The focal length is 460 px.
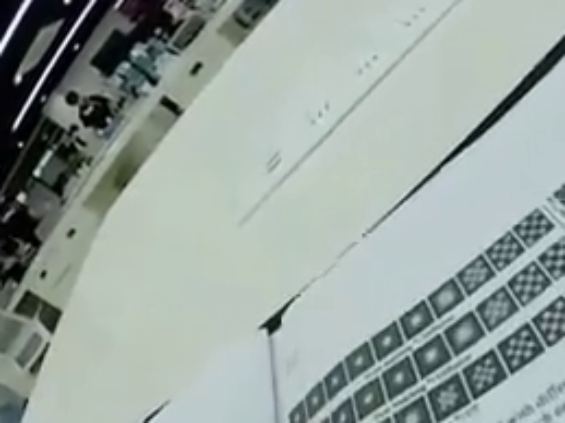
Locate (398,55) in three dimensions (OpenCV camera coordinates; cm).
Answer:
(7.1, -9.4, 26.1)

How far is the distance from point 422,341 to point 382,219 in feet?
0.219

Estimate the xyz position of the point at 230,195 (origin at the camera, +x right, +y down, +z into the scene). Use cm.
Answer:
(-4.0, -1.3, 35.4)

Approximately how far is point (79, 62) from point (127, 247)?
18.328 ft

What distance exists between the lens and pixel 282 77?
449mm

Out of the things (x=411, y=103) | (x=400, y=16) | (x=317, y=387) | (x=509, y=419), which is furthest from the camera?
(x=400, y=16)

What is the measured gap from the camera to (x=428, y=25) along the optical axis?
0.830 feet

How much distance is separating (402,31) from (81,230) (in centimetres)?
237.7

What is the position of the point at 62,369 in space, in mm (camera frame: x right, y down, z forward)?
(-257, 186, 476)

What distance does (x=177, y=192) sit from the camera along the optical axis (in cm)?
51.8

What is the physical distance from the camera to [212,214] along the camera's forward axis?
0.360 meters

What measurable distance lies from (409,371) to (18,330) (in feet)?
10.412

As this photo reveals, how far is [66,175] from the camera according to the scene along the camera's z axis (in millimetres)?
4930

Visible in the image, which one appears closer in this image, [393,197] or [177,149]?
[393,197]

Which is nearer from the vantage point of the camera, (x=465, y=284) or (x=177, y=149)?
(x=465, y=284)

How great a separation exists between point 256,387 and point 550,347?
0.368ft

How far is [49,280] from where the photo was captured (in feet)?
8.007

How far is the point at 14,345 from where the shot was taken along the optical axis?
105.28 inches

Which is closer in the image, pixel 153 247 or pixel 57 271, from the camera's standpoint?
pixel 153 247

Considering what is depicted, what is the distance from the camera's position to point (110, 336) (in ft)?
1.276

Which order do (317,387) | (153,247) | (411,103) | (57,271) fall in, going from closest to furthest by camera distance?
(317,387) → (411,103) → (153,247) → (57,271)

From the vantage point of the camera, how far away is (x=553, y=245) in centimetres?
10.2

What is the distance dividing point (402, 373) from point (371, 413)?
1.3 cm
